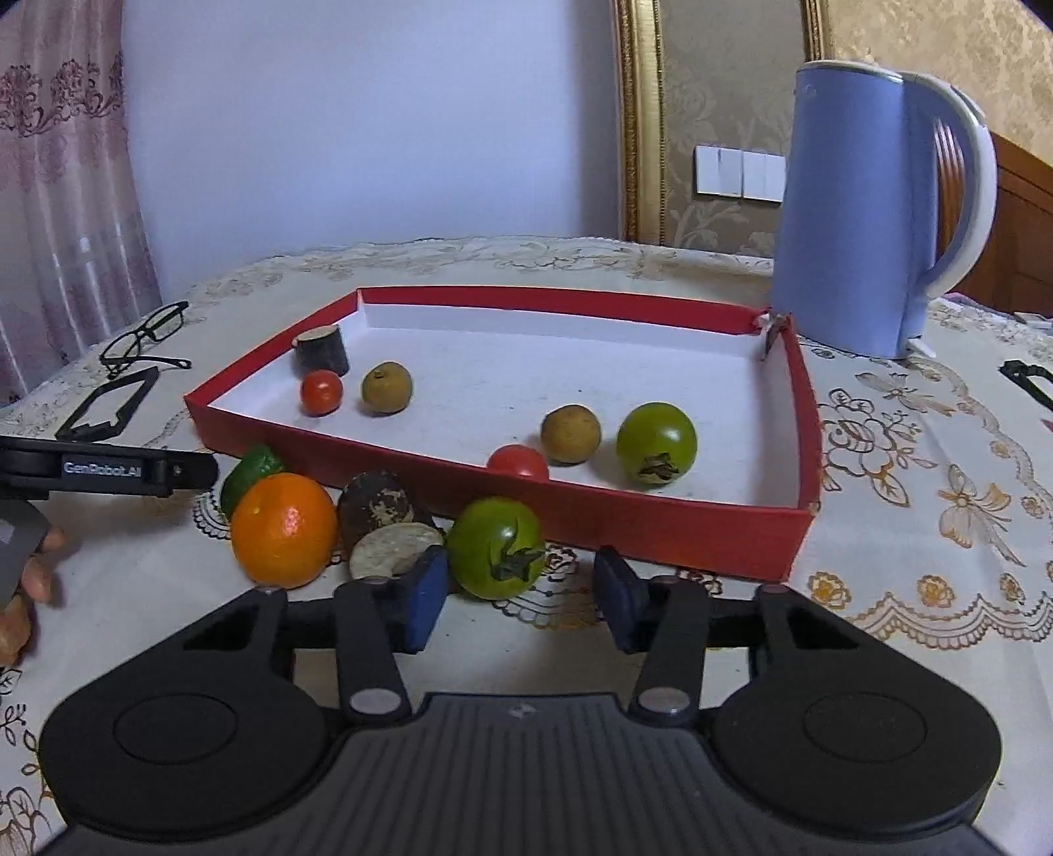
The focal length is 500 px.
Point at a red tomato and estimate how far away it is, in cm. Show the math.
Position in the image: (517, 453)
Endpoints: (491, 454), (547, 465)
Span in the image = sqrt((547 - 491)**2 + (465 - 454)**2) = 57 px
Real span ~ 2.2 cm
Depth = focal length * real span / span in the image = 500 * 2.2 / 57 = 19.3 cm
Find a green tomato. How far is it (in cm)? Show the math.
Position in the image: (495, 545)
Endpoints: (486, 498), (505, 598)
Span in the image = sqrt((505 - 486)**2 + (598 - 498)**2) = 102 px
Real span ~ 3.3 cm
Depth = focal length * real span / span in the image = 500 * 3.3 / 102 = 16.2 cm
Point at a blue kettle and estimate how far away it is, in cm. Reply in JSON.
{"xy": [857, 278], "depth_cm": 28.5}
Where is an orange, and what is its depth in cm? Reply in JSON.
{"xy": [283, 524], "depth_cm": 15.3}
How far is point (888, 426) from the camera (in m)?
0.227
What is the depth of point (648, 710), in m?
0.054
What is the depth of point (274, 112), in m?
0.803
